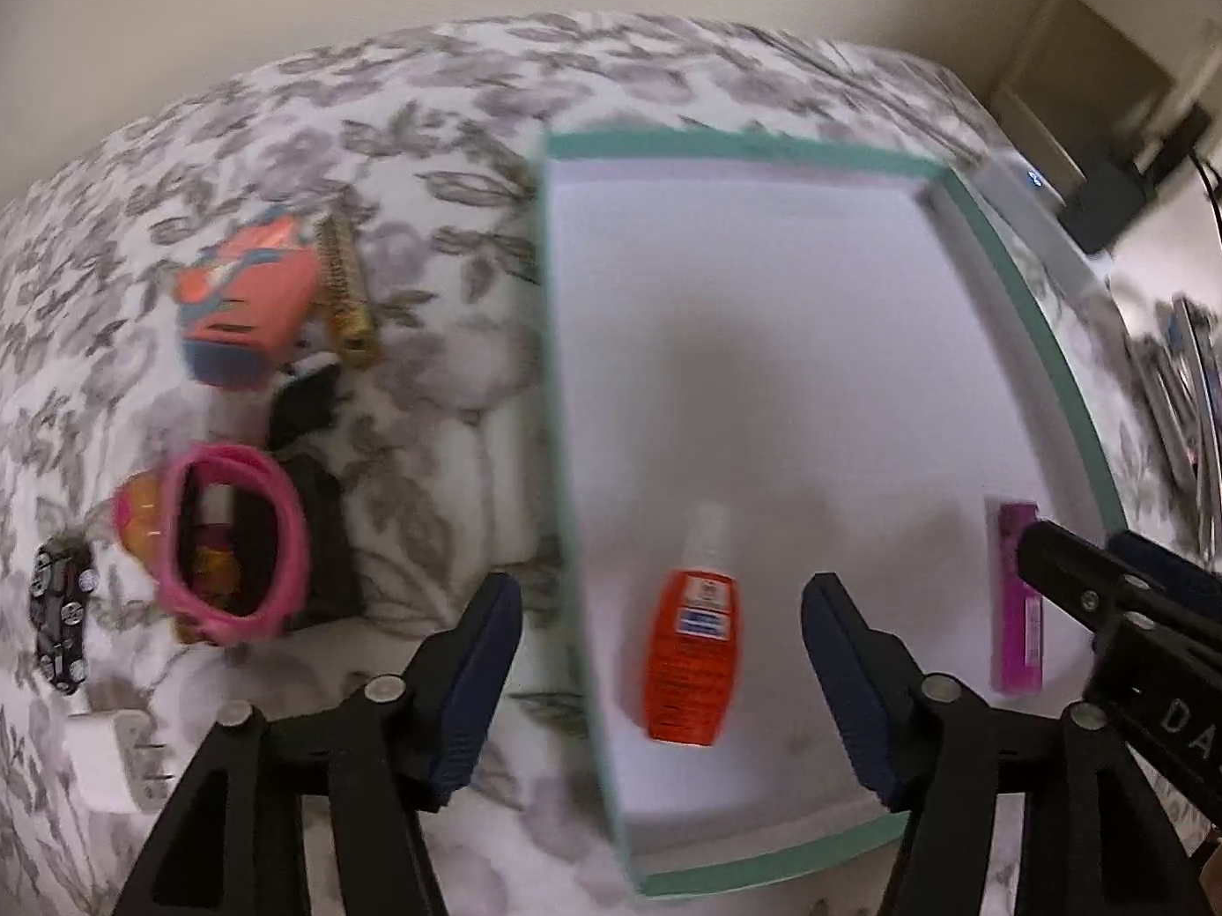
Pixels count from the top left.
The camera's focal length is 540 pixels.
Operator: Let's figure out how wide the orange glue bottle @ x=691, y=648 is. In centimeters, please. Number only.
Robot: 2.5
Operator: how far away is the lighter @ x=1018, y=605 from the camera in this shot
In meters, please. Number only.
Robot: 0.172
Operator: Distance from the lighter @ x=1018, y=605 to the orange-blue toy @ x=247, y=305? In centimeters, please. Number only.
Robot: 30.1
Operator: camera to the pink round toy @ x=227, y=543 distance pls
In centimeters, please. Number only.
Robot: 12.9
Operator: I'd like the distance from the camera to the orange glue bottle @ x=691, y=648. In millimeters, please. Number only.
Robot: 145
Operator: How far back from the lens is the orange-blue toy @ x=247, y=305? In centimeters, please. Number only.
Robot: 13.8
